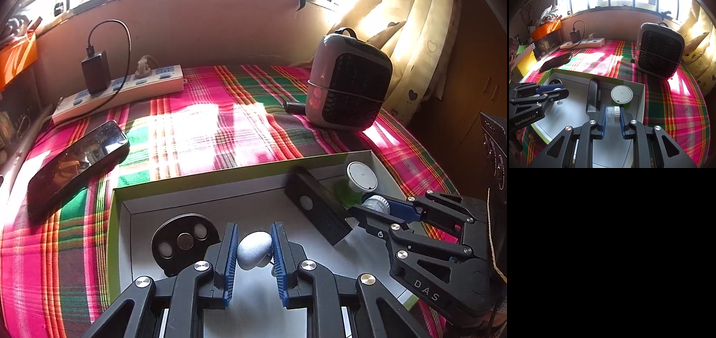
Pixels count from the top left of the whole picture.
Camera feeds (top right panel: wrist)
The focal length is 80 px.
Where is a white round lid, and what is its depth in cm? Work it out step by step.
Position in the image: (622, 96)
Endpoints: (610, 95), (633, 95)
Size in the image = 633 - 610 = 23 px
Real size ≈ 3.4 cm
Depth = focal length * real size / size in the image = 80 * 3.4 / 23 = 11.8 cm
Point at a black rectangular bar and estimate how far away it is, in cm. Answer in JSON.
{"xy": [594, 95], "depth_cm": 12.6}
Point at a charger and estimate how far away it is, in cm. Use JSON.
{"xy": [575, 36], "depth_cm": 31.5}
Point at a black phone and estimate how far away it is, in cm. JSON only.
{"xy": [556, 61], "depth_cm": 24.8}
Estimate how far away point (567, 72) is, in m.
0.168
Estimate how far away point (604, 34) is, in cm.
41.6
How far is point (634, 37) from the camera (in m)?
0.386
